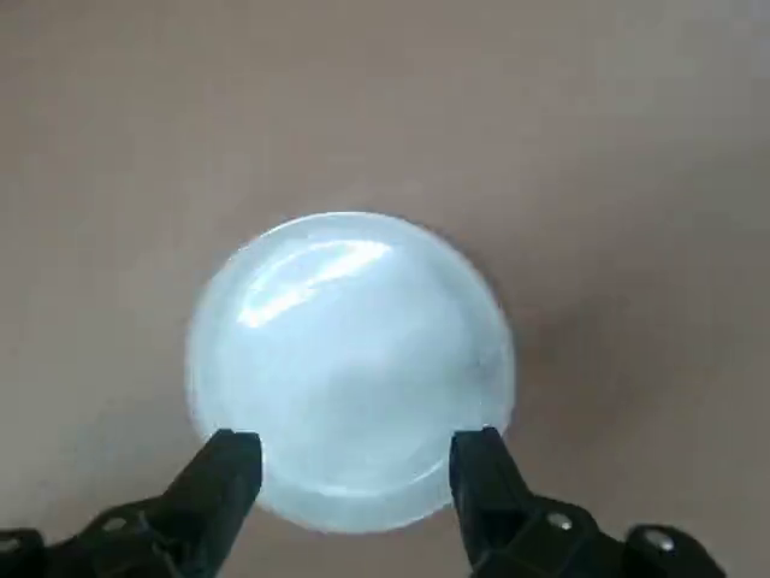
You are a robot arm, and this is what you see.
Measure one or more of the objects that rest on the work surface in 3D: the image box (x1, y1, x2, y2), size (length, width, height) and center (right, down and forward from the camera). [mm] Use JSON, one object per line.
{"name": "white round plastic lid", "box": [188, 213, 515, 532], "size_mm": [181, 180, 17], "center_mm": [-24, 45, 273]}

